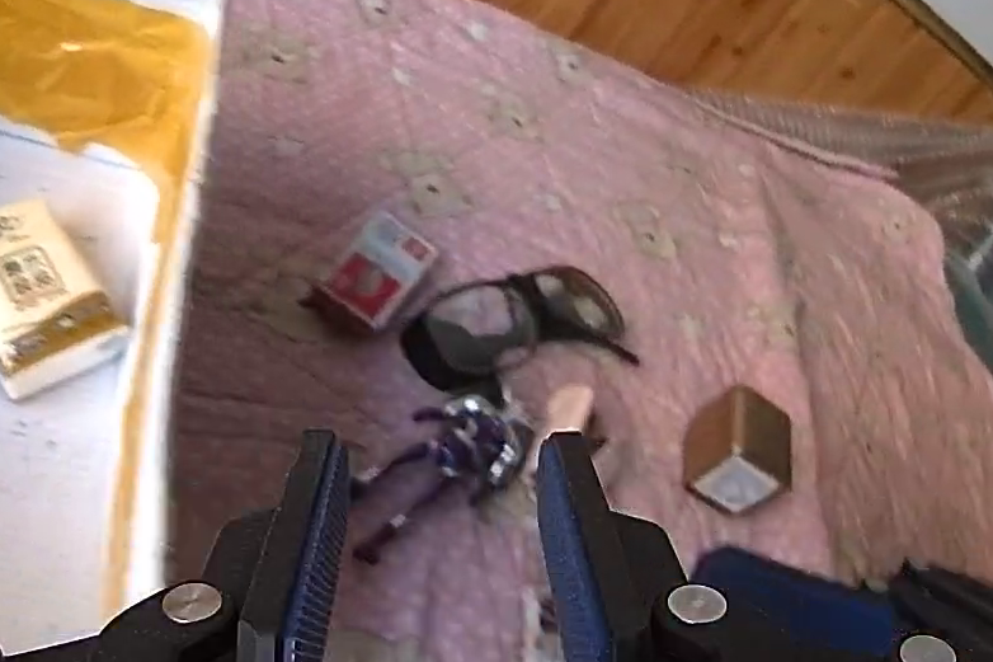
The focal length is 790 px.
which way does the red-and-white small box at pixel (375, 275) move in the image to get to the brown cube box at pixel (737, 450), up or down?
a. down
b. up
a
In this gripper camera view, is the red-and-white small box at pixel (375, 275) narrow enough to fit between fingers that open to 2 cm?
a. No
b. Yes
a
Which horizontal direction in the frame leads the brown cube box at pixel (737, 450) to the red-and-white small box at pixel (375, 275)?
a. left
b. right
a
